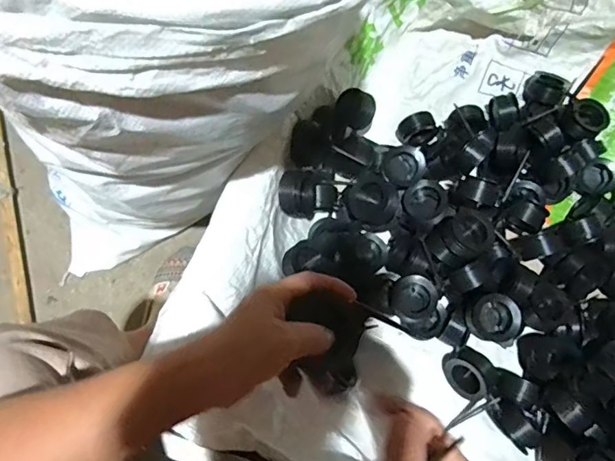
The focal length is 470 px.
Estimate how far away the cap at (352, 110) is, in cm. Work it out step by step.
Edge pixels: (336, 99), (373, 118)
Actual size ≈ 6.3 cm
Size in the image = √((373 − 336)² + (118 − 99)²) = 42 px
Distance from the camera = focal length × actual size ÷ size in the image = 470 × 6.3 ÷ 42 = 70.5 cm
